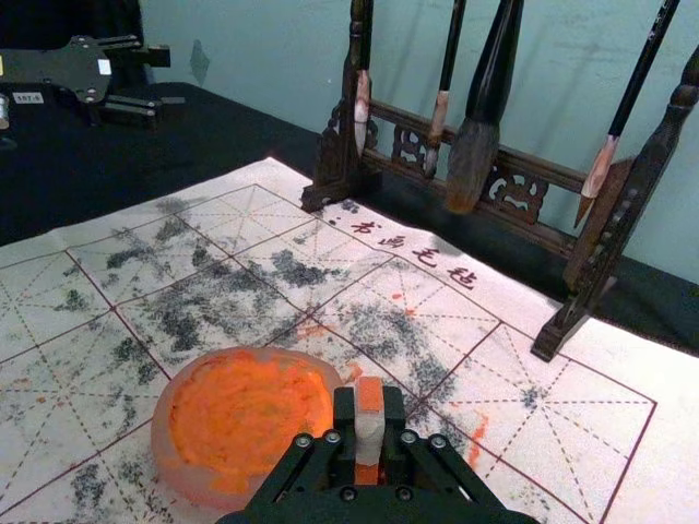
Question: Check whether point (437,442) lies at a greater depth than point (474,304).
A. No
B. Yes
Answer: A

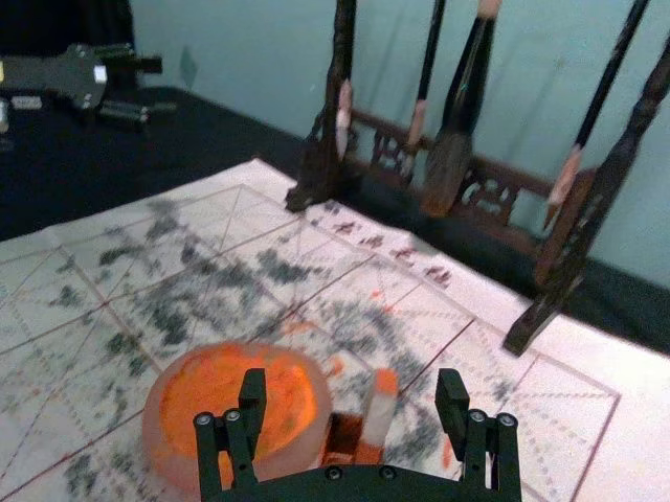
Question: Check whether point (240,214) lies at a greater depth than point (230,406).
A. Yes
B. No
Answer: A

